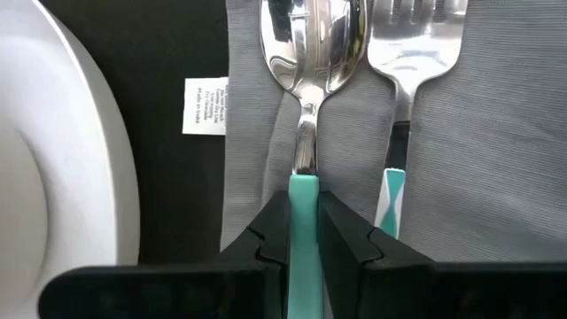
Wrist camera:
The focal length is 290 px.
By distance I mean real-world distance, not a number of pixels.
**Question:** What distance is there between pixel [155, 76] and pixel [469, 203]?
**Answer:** 13.4 cm

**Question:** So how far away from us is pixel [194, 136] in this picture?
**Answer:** 12.6 cm

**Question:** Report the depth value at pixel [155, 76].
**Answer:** 13.0 cm

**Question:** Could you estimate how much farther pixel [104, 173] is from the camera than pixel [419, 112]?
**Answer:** 4.5 cm

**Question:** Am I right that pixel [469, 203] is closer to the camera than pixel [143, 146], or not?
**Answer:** Yes

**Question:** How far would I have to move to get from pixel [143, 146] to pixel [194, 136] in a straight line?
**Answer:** 2.8 cm

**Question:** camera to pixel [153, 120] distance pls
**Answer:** 13.2 cm

